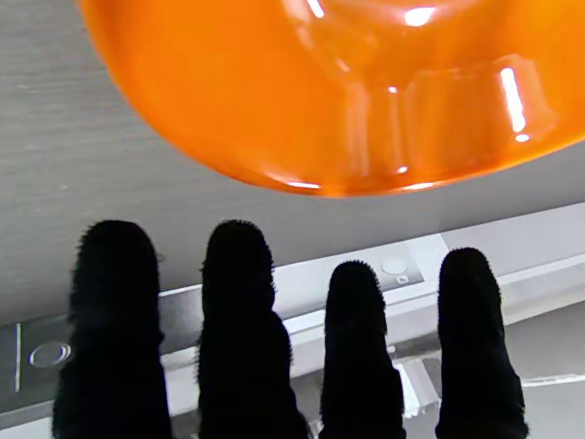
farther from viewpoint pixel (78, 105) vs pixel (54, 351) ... pixel (54, 351)
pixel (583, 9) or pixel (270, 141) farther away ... pixel (583, 9)
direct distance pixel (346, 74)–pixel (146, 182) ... 116 mm
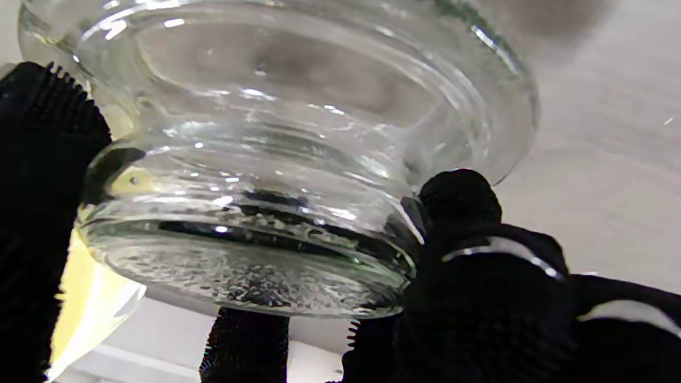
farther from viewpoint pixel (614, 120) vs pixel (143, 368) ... pixel (143, 368)
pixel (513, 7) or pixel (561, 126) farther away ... pixel (561, 126)
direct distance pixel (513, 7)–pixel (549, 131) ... 46 mm
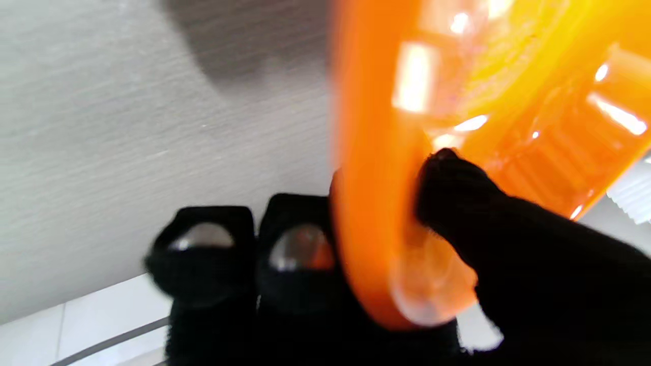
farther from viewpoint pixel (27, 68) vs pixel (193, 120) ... pixel (193, 120)
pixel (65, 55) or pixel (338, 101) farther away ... pixel (338, 101)
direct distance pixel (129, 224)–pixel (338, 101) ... 183 mm
